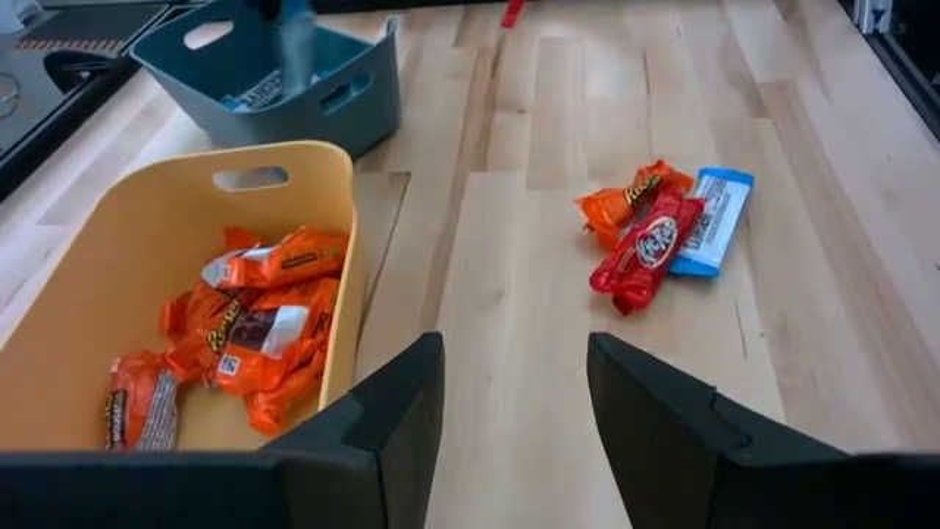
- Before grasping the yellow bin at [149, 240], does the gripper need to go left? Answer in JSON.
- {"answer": true}
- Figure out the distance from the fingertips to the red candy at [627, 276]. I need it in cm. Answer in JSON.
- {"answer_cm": 17.6}
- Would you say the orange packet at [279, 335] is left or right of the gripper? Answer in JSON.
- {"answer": "left"}
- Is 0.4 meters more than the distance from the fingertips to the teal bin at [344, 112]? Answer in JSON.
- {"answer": true}
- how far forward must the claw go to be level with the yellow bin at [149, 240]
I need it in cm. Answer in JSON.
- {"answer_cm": 17.1}
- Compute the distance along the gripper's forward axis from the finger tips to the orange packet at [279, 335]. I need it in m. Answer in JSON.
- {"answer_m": 0.112}
